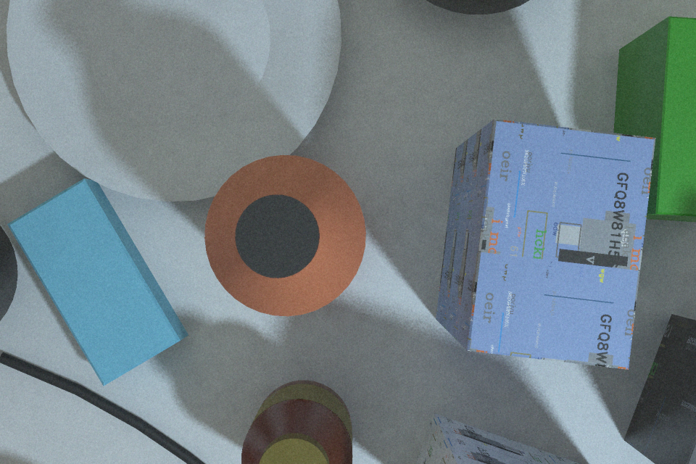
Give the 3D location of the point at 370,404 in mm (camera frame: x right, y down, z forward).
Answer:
(12, 89, 590)

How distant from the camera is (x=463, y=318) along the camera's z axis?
45.9 centimetres

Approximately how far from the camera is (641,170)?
434 millimetres

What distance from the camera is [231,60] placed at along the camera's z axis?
1.923 feet

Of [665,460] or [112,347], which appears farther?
[112,347]

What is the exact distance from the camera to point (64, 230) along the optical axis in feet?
1.833

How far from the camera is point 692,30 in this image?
49.7 centimetres

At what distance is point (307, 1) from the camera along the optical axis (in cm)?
57.6

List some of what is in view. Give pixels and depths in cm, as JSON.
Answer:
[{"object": "box", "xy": [546, 242], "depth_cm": 43.4}, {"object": "block", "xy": [98, 280], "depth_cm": 55.9}]

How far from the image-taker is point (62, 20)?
1.904 feet

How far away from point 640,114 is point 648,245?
8.4cm

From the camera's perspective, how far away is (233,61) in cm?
58.6

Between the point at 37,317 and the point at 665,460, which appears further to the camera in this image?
the point at 37,317

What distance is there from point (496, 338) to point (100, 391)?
0.803ft

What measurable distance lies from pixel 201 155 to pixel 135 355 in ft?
0.345

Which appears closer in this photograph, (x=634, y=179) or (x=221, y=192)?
(x=634, y=179)

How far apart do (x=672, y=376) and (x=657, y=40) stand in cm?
16.1

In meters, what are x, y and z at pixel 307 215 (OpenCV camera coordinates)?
(-0.014, -0.006, 0.411)
